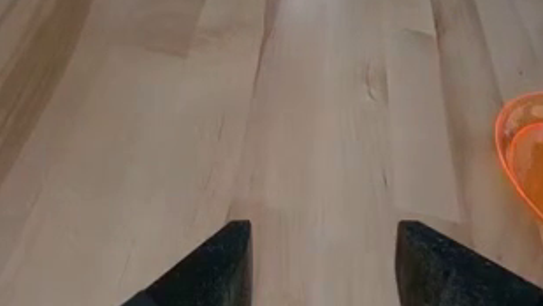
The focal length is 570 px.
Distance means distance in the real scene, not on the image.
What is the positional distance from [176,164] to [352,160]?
105 mm

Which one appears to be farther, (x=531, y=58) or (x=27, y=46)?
(x=531, y=58)

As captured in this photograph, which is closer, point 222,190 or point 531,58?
point 222,190

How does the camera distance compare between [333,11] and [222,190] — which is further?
[333,11]

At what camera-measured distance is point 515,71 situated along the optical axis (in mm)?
452

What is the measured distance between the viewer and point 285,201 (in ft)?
1.02

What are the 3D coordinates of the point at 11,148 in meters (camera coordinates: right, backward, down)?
(-0.133, -0.292, -0.002)

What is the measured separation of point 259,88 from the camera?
0.37 metres

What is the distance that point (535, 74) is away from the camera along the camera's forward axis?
0.46 metres

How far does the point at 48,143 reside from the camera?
11.80 inches

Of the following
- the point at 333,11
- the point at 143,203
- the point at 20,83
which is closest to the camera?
the point at 143,203

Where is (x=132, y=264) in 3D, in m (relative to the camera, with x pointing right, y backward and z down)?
(-0.064, -0.265, 0.052)

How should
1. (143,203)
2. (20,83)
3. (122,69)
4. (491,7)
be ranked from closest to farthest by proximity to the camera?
(143,203) → (20,83) → (122,69) → (491,7)

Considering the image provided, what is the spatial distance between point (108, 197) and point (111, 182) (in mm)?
10

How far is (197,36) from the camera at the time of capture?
38.8 centimetres

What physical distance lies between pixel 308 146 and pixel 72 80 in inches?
5.66

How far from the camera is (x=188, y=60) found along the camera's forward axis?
1.210ft

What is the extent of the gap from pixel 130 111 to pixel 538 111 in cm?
28.9

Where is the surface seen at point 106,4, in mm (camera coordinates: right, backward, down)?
(-112, -389, -101)

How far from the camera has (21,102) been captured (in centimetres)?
31.3

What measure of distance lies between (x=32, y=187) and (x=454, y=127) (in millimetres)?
266

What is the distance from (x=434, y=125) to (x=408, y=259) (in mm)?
301

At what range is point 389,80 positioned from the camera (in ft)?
1.32
